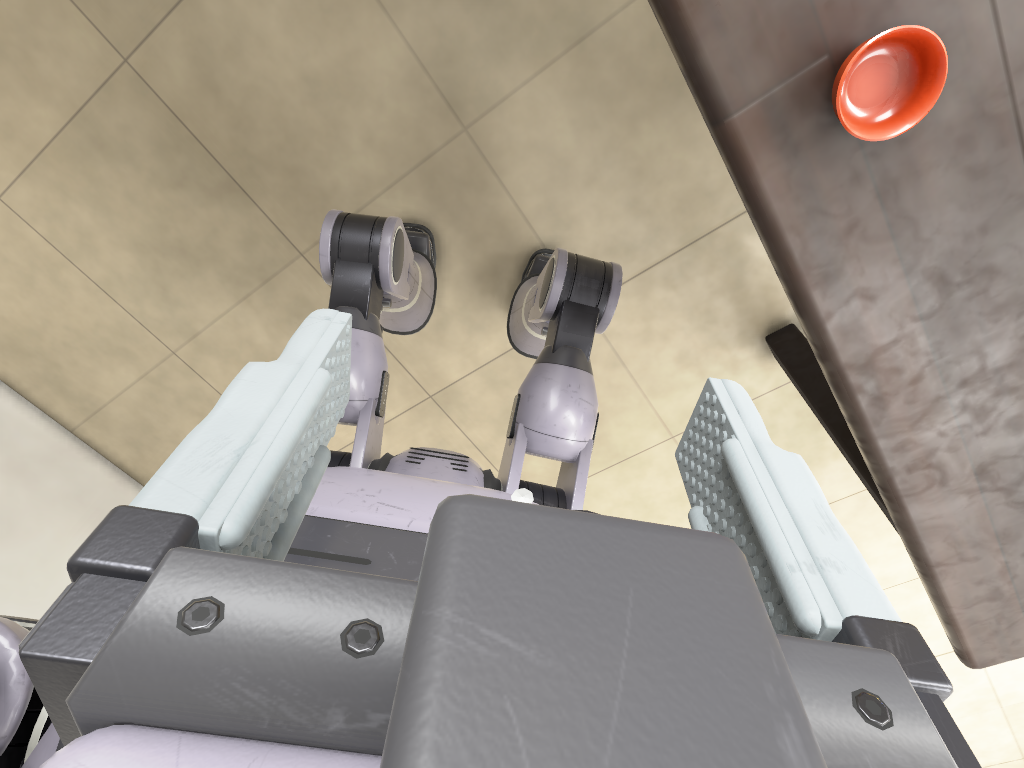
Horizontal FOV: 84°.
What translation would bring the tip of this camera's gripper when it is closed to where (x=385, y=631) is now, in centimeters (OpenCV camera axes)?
(-1.8, 2.7, -9.3)

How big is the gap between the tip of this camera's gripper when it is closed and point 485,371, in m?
1.249

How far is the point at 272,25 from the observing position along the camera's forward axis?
3.367ft

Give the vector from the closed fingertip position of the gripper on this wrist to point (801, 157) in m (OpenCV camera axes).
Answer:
(0.202, -0.162, 0.248)

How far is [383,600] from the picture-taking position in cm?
6.9

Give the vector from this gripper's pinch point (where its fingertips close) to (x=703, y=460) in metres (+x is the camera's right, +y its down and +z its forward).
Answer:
(0.046, 0.018, -0.012)

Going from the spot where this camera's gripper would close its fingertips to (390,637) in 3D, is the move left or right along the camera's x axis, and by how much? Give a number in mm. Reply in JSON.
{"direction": "left", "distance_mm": 17}

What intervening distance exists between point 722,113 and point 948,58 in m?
0.142

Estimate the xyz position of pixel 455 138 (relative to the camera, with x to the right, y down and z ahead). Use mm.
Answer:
(-110, -480, 1118)

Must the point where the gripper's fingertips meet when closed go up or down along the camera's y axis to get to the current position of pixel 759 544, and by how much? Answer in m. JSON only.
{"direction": "down", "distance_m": 0.031}

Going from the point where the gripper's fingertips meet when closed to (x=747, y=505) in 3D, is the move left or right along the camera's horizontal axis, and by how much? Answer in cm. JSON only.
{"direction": "right", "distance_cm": 4.4}

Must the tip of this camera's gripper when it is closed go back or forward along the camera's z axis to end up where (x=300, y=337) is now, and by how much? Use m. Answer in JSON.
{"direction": "back", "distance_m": 0.026}

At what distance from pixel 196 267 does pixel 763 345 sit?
1310 mm

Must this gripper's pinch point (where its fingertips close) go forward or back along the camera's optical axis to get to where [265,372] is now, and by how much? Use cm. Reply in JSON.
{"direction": "back", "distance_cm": 4.0}

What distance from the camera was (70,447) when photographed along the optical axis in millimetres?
1537

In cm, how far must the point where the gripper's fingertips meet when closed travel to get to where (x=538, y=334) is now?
89.6

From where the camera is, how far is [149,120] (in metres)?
1.120

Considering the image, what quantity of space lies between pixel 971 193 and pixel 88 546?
0.541m

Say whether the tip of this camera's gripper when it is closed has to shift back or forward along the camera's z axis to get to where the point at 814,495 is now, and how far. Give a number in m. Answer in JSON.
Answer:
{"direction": "back", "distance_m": 0.041}

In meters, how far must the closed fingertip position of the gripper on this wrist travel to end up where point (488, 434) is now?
1.360
